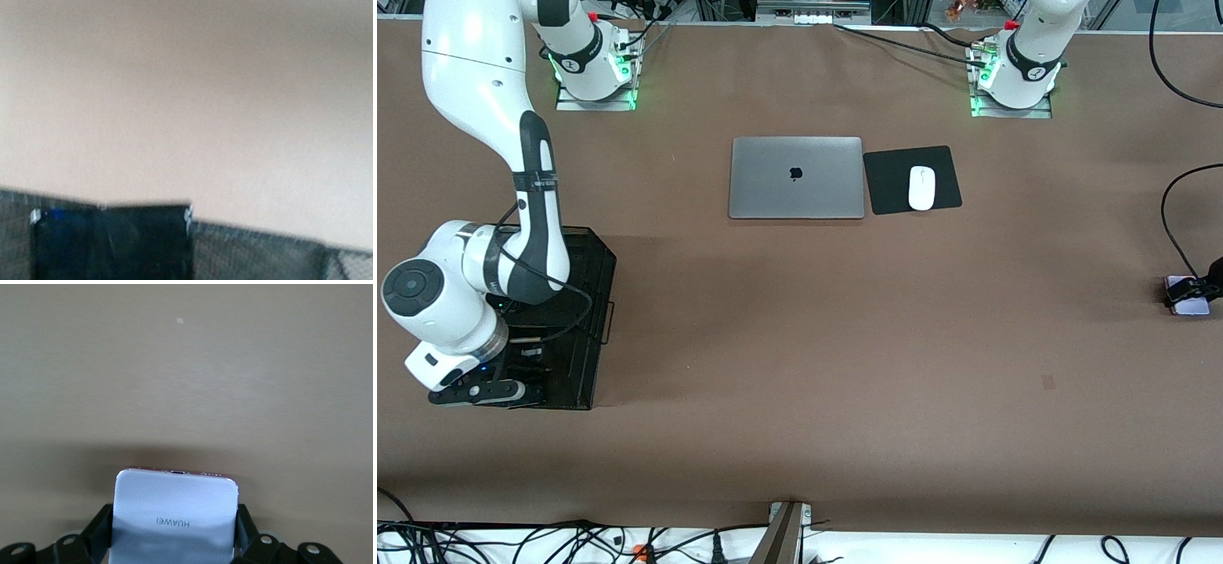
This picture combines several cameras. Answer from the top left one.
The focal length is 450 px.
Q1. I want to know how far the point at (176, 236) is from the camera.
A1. Estimated at 19.0 centimeters.

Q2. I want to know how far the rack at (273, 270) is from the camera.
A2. Estimated at 28.6 centimeters.

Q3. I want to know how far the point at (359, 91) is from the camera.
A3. Estimated at 32.0 centimeters.

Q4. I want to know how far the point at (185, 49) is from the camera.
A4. Estimated at 29.1 centimeters.

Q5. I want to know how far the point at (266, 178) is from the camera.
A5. Estimated at 29.4 centimeters.

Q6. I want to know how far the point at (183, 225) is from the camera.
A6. Estimated at 19.2 centimeters.

